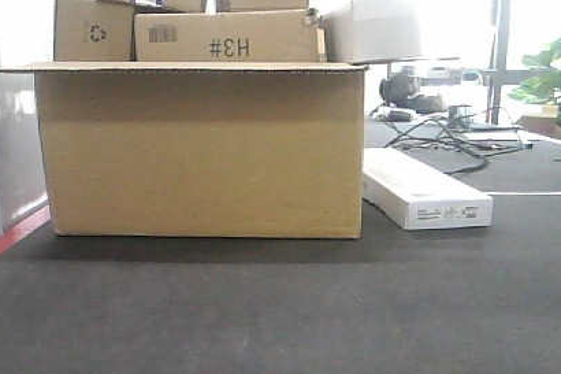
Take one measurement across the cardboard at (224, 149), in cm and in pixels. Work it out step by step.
Physical span: about 45.0 cm
Edge pixels: (42, 148), (361, 150)
Apparent span = sqrt((361 - 42)^2 + (150 - 148)^2) = 319 px
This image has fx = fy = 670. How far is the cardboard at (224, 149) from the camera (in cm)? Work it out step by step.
Distance from the camera = focal length * physical span / apparent span = 670 * 45.0 / 319 = 94.5 cm
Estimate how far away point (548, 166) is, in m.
1.63
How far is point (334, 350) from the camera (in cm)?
62.0
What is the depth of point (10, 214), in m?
1.12
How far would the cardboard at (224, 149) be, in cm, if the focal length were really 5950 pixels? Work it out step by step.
Distance from the camera = focal length * physical span / apparent span = 5950 * 45.0 / 319 = 839.3 cm
